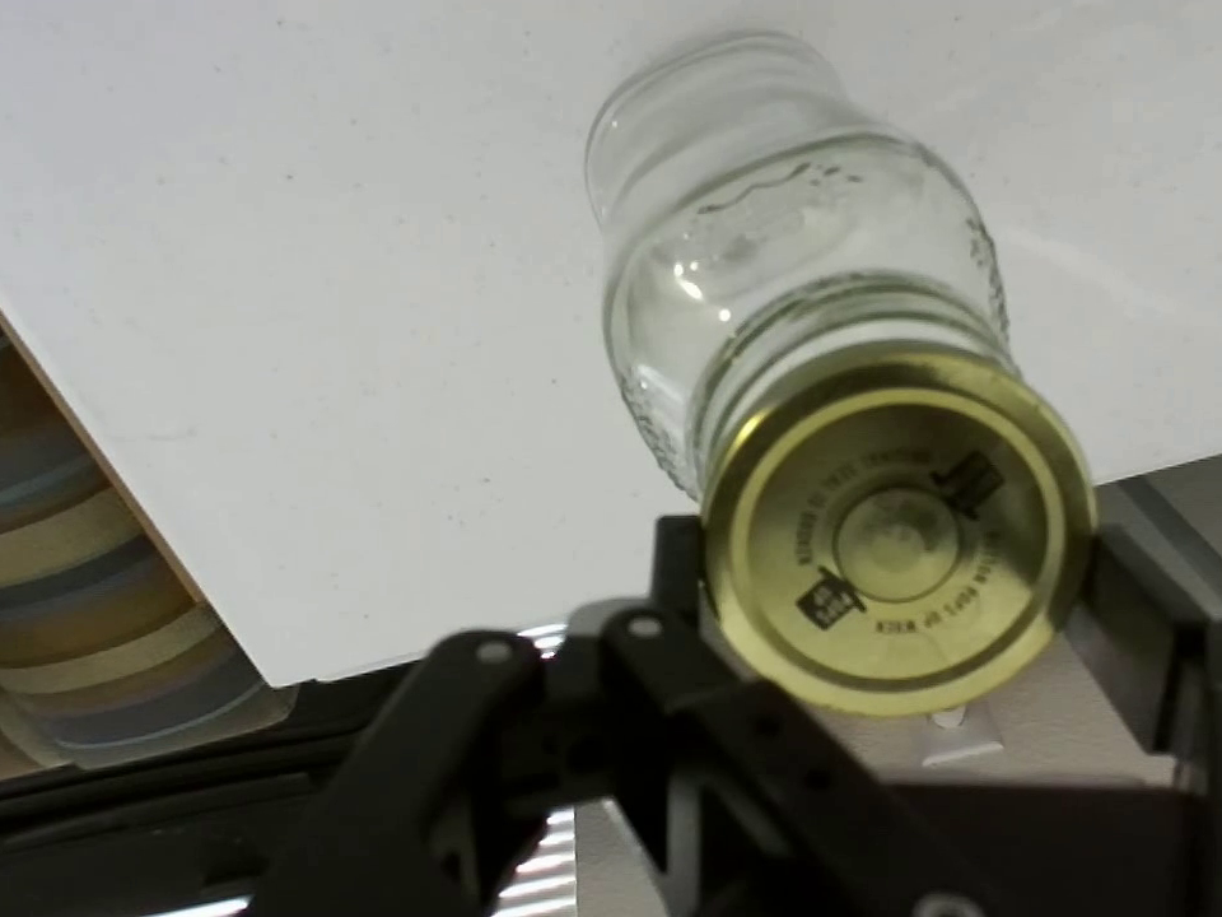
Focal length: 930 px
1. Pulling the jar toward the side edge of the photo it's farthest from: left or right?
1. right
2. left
2
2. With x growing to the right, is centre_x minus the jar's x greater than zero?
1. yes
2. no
2
